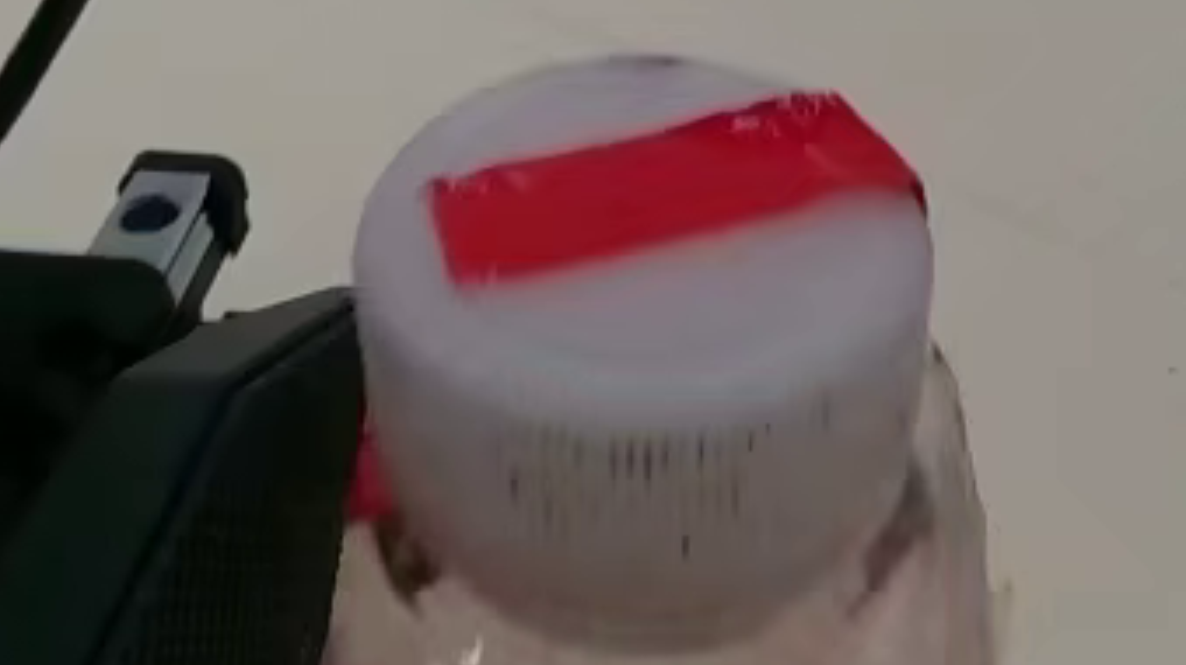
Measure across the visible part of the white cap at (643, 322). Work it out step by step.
Actual size ≈ 4.0 cm
Edge pixels: (643, 61), (643, 645)
Size in pixels = 645 − 61 = 584 px
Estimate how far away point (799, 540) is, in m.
0.092
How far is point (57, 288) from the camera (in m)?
0.127
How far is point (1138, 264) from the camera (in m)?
0.336
